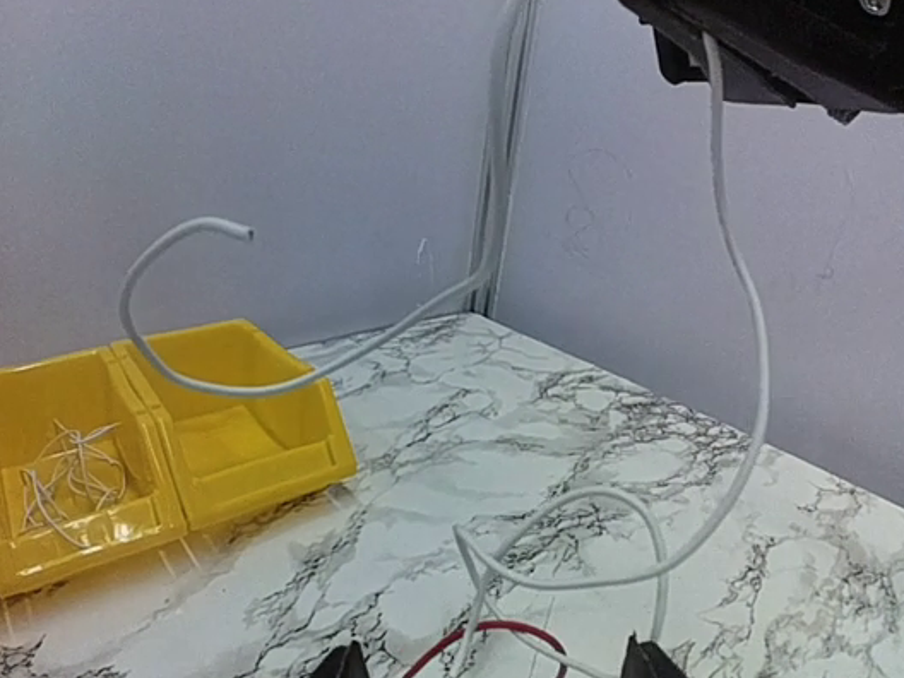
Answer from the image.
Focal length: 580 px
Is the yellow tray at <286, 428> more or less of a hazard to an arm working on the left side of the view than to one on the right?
more
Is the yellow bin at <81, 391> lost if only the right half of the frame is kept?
yes
